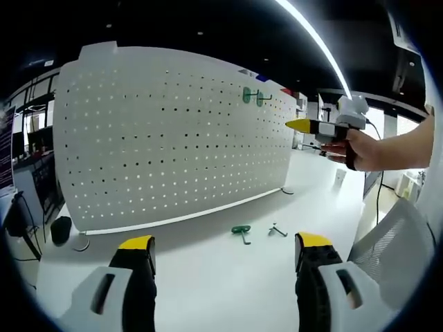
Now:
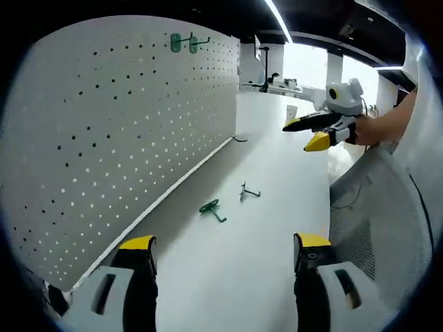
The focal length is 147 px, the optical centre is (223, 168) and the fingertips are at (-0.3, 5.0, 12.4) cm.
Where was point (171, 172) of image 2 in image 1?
[216, 196]
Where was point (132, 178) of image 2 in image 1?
[181, 187]
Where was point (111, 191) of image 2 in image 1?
[162, 187]
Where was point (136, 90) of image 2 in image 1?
[204, 123]
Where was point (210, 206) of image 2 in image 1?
[241, 229]
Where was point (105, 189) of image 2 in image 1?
[158, 183]
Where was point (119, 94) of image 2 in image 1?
[188, 121]
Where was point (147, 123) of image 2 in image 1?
[208, 150]
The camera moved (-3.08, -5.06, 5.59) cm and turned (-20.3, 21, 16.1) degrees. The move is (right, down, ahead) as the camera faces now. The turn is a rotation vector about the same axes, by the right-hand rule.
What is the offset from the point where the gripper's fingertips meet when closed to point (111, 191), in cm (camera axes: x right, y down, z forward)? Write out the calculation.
Same point in image 1: (162, 187)
Lens distortion: too large to triangulate
Depth by eye: about 18.6 cm
Right of the camera: about -18.5 cm
Down from the camera: about 3.8 cm
From the fingertips = (right, down, depth) - fingertips = (-18.5, 3.8, 18.6) - (-0.3, 5.0, 12.4) = (-18.2, -1.2, 6.2) cm
Would the fingertips close on that exact spot? no
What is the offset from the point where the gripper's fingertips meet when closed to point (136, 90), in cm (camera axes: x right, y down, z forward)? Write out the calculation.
Same point in image 1: (204, 123)
Lens distortion: too large to triangulate
Depth by eye: about 17.5 cm
Right of the camera: about -13.6 cm
Down from the camera: about -12.3 cm
From the fingertips = (right, down, depth) - fingertips = (-13.6, -12.3, 17.5) - (-0.3, 5.0, 12.4) = (-13.3, -17.3, 5.1) cm
Would the fingertips close on that exact spot? no
